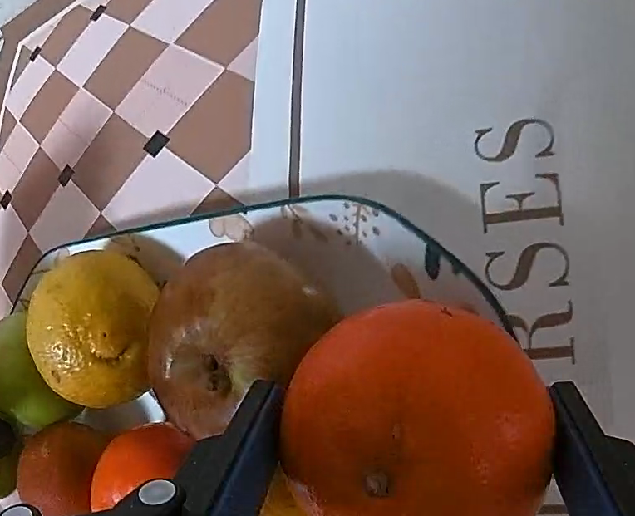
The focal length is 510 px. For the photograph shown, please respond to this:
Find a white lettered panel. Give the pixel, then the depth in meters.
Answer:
[624, 110], 0.151 meters

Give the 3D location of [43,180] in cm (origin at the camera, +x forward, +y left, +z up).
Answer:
(30.4, 18.4, 5.0)

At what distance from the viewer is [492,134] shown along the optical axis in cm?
17.3

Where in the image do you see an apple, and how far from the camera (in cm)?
(225, 335), 13.6 cm

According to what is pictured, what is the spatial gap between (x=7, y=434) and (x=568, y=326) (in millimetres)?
244

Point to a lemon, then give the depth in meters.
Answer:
(96, 326), 0.172 meters

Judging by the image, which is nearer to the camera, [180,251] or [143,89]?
[180,251]

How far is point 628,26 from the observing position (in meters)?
0.153

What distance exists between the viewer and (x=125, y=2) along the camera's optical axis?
11.61 inches

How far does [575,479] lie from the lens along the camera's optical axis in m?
0.077

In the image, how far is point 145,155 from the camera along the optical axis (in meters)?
0.255

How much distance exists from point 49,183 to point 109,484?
21.1cm

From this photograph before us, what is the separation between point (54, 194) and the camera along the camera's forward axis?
0.294 meters

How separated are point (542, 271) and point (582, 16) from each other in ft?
0.334

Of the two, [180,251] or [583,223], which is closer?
[583,223]

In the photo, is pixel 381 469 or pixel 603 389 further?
pixel 603 389

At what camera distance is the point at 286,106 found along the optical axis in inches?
8.55

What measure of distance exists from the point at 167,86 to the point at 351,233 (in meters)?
0.153

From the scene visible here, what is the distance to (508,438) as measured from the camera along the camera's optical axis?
81 mm

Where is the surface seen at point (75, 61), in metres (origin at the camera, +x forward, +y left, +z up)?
(0.311, 0.174, 0.134)
